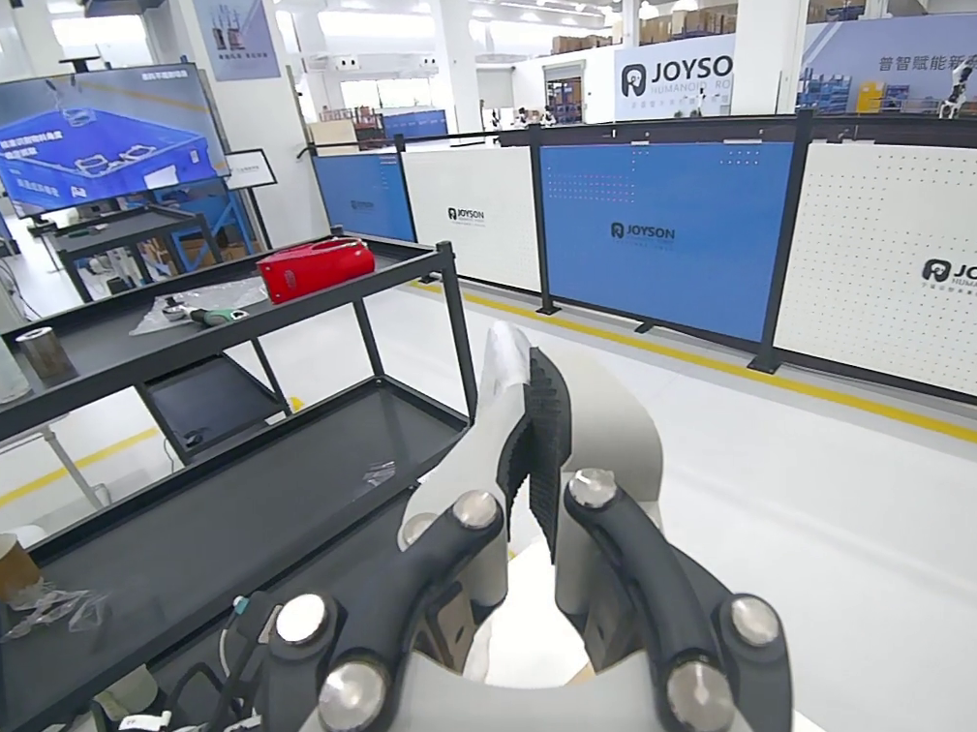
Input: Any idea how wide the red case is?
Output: About 6.6 centimeters
